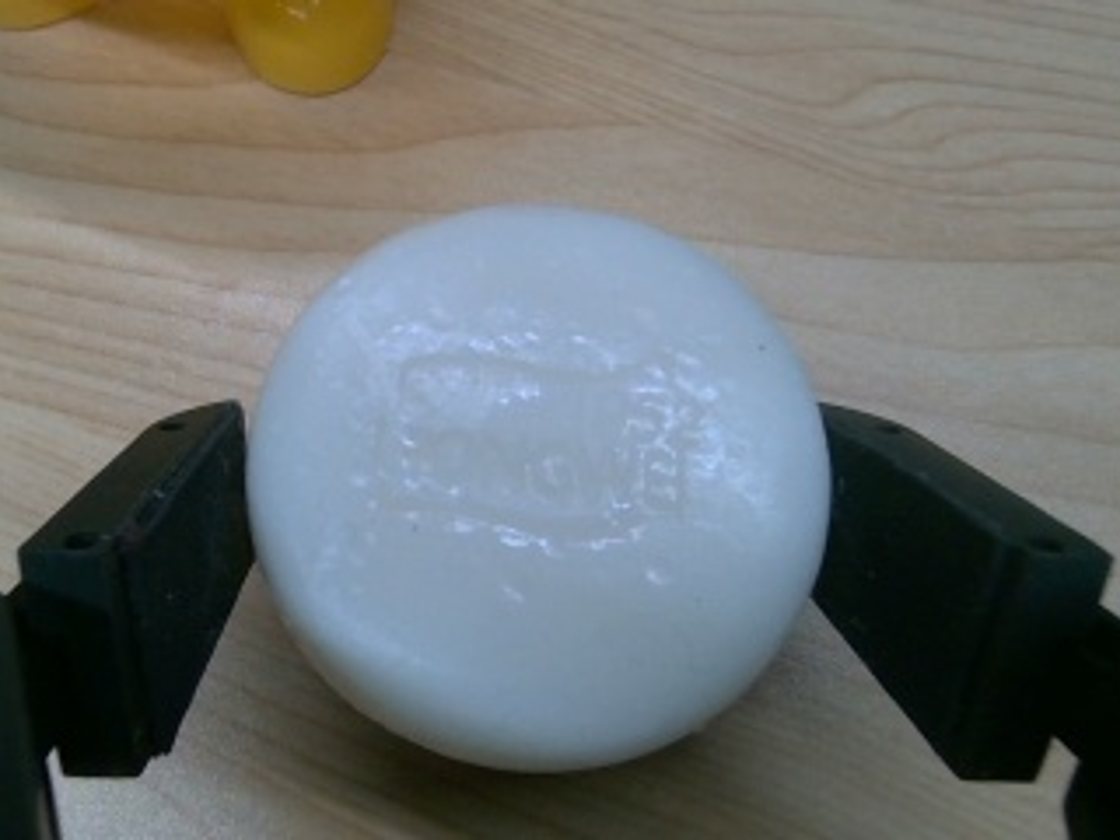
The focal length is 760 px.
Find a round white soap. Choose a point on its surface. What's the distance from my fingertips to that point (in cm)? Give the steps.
Where the fingertips would meet: pixel (513, 464), depth ≈ 11.2 cm
Round white soap: pixel (544, 477), depth ≈ 7.3 cm
Ahead = object depth - fingertip depth = 7.3 - 11.2 = -3.9 cm
Right of the fingertips ≈ 0.0 cm
Down from the fingertips ≈ -0.1 cm
Distance = sqrt(ahead^2 + right^2 + down^2) = sqrt((-3.9)^2 + 0.0^2 + (-0.1)^2) = 3.9 cm
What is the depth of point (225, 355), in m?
0.124
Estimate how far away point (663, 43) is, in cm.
14.5
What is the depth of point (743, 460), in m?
0.074
